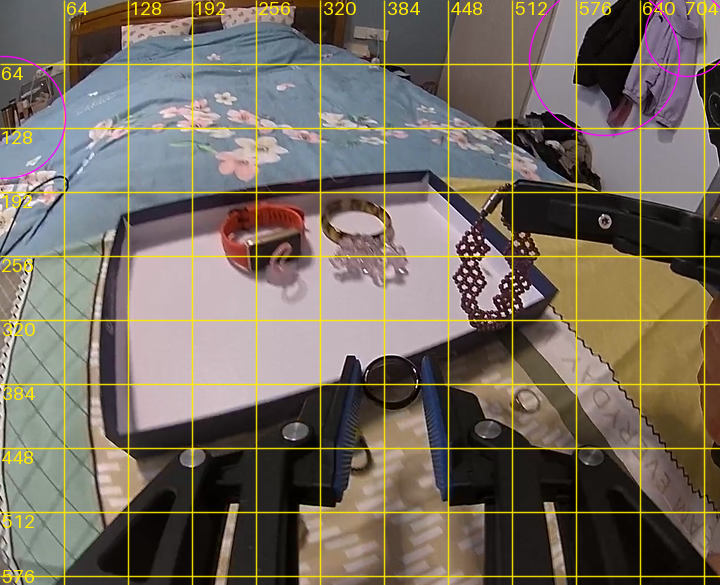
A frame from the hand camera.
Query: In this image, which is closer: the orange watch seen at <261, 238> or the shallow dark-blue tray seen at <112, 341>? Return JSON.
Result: {"estimate": "shallow dark-blue tray"}
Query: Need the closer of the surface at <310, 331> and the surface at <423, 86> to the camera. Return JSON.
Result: {"estimate": "surface at <310, 331>"}
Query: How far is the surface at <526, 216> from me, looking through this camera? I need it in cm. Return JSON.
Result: {"estimate_cm": 11.7}
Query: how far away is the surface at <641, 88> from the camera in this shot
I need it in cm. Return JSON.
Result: {"estimate_cm": 87.1}
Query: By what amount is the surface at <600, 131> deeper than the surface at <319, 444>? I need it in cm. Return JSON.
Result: {"estimate_cm": 117.3}
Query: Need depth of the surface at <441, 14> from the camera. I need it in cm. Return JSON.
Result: {"estimate_cm": 185.4}
